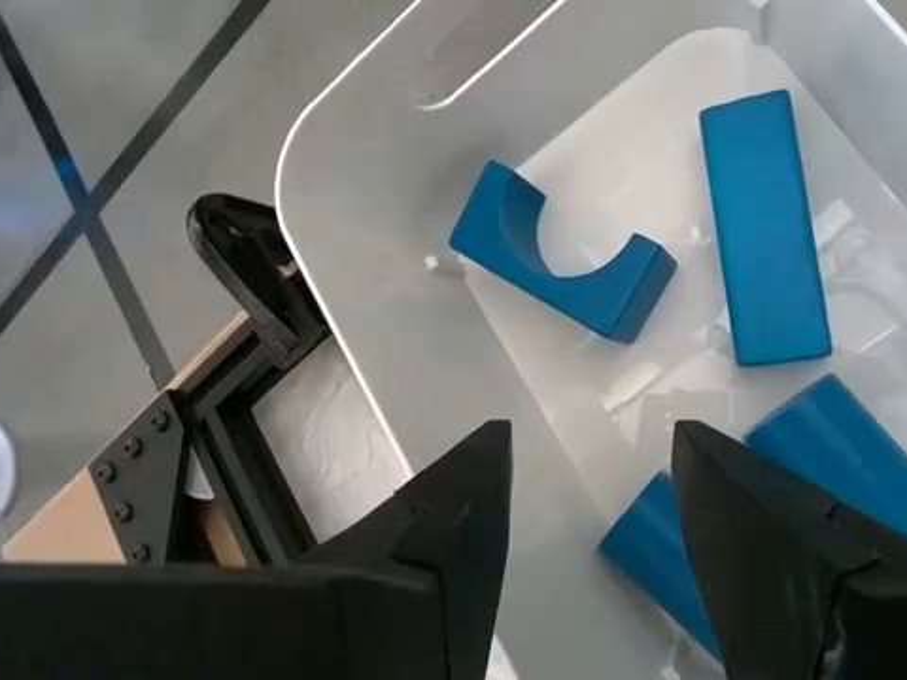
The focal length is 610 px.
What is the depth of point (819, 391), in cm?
15.6
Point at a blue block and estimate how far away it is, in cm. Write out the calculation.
Pixel: (751, 144)
Edges: (741, 101), (785, 361)
Span in the image = √((785 − 741)² + (361 − 101)²) = 264 px
True span ≈ 7.6 cm
Distance from the camera = focal length × true span ÷ span in the image = 610 × 7.6 ÷ 264 = 17.6 cm
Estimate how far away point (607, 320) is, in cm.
17.4
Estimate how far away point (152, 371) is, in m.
1.514
